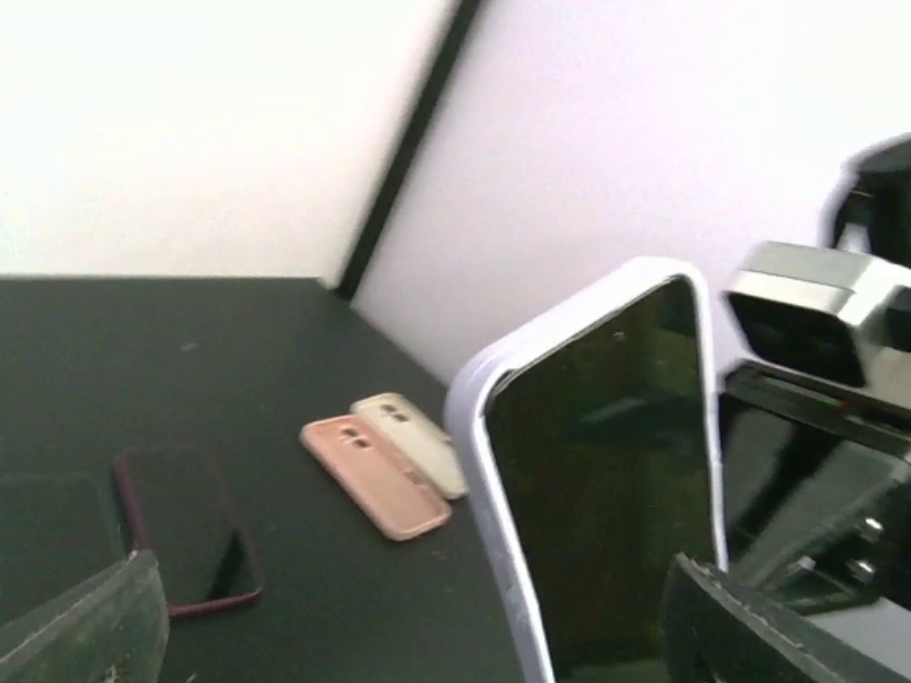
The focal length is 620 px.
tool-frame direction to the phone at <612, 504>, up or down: Down
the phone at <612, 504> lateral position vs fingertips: Right: 5.2 cm
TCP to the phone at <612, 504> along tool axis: 6.1 cm
